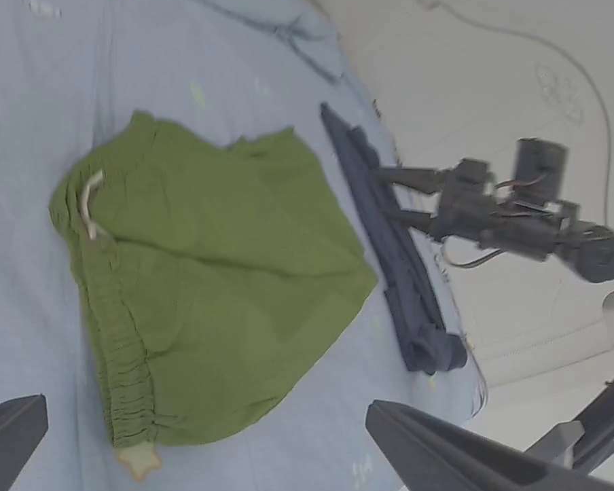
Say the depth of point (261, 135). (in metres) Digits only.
0.532
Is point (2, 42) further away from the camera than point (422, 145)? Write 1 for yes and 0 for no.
0
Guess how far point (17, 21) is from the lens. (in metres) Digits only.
0.247
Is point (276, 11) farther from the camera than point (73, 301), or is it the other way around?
point (276, 11)
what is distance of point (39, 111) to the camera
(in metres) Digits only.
0.241
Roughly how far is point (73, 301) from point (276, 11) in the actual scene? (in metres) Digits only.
0.858
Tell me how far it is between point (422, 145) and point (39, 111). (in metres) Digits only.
1.131
